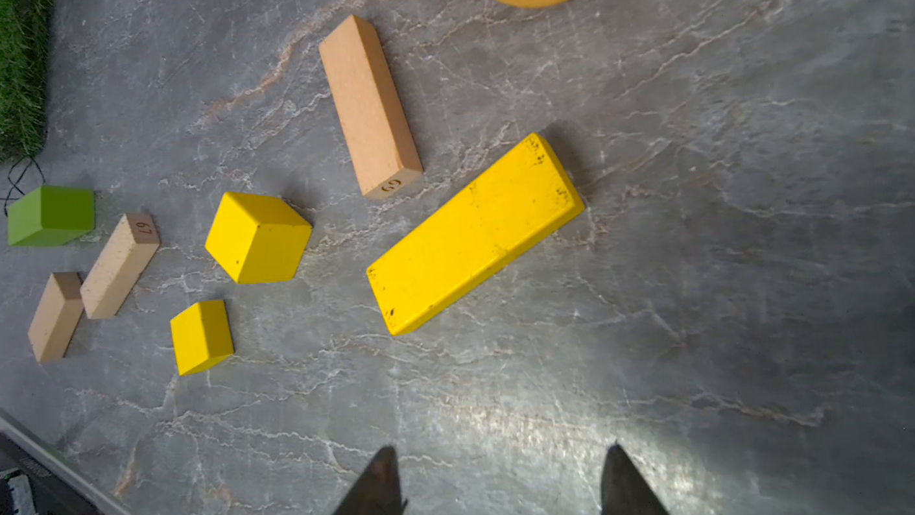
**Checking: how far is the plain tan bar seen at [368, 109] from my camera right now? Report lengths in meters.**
Its depth is about 0.188 meters.

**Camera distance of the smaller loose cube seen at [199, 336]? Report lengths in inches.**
I'd estimate 9.2 inches.

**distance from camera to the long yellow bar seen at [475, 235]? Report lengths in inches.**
That's 6.3 inches.

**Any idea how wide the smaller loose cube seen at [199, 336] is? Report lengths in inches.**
It measures about 1.3 inches.

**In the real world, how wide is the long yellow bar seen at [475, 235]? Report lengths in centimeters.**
roughly 3.1 centimeters

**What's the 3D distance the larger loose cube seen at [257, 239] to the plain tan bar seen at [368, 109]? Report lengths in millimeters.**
My estimate is 75 millimeters.

